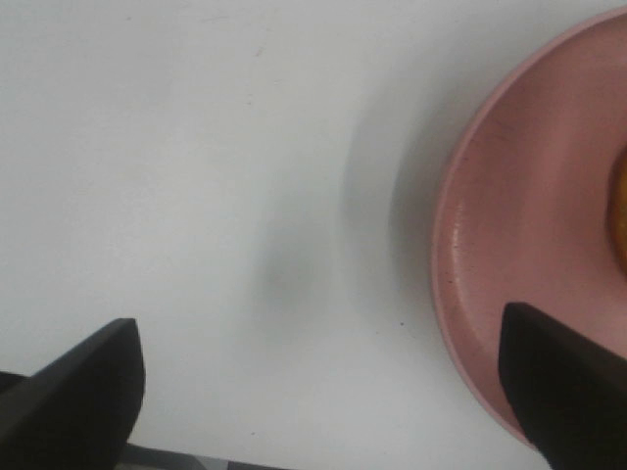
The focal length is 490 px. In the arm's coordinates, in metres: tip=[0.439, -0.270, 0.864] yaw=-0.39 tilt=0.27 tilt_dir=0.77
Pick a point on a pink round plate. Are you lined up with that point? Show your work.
Pink round plate: at (508, 224)
Spot straight below the gripper: (284, 257)
Gap right in the picture ≈ 0.105 m
Gap up in the picture ≈ 0.015 m
Picture right, in the arm's axes = (cos(yaw), sin(yaw)) = (cos(-0.39), sin(-0.39)) = (0.925, -0.380)
Picture up, in the arm's axes = (-sin(yaw), cos(yaw)) = (0.380, 0.925)
Move = gap right × picture right + gap up × picture up = 0.105 × (0.925, -0.380) + 0.015 × (0.380, 0.925) = (0.103, -0.026) m
Target = tip + move = (0.439, -0.270) + (0.103, -0.026) = (0.542, -0.296) m
Distance to move = √(0.103² + (-0.026)²) = 0.106 m
Lined up (within 0.02 m)? 0.106 ≥ 0.02, so no
